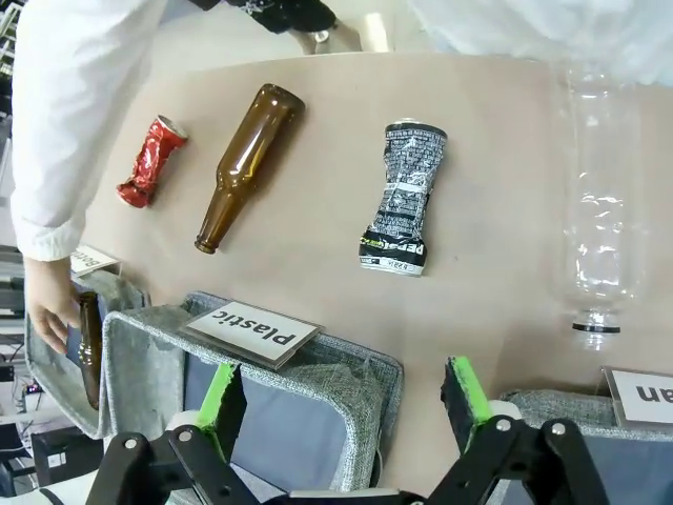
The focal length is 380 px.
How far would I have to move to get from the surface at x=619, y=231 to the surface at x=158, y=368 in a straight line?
51.2 cm

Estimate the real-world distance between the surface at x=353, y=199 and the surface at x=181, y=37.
198.4 cm

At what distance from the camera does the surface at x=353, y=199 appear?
36.6 cm

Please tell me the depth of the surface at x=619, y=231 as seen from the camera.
26.2 cm

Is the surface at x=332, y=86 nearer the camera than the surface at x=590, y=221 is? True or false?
False

